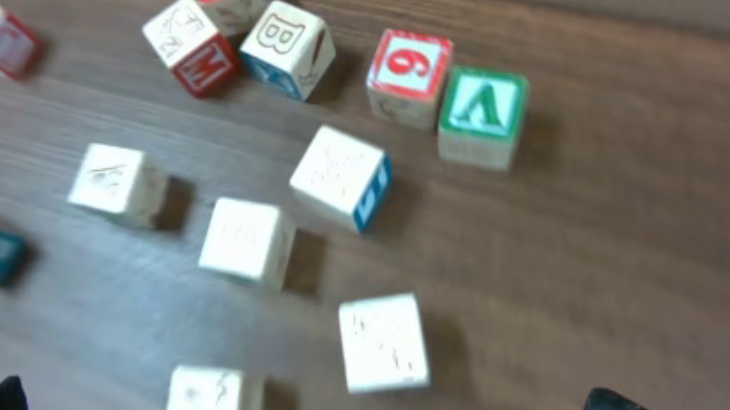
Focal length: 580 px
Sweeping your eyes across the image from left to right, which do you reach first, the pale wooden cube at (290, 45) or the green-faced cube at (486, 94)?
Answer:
The pale wooden cube
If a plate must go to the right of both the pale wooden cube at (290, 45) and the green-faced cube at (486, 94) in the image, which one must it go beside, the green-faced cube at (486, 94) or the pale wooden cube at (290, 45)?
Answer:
The green-faced cube
